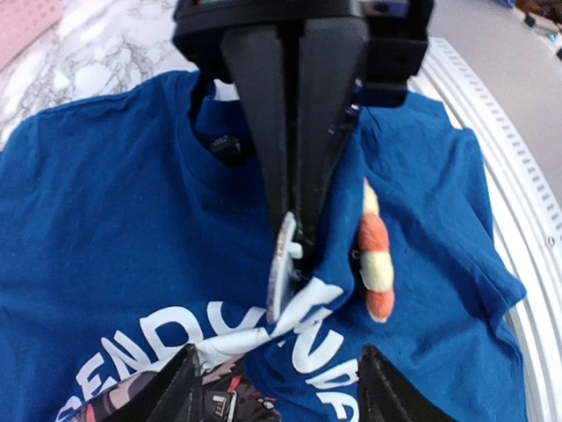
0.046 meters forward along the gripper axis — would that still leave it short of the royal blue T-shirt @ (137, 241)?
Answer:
Yep
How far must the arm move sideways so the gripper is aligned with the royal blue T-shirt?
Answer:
0.085 meters left
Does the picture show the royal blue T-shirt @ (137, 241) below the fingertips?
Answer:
Nope
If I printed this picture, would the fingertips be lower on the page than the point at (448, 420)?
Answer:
Nope
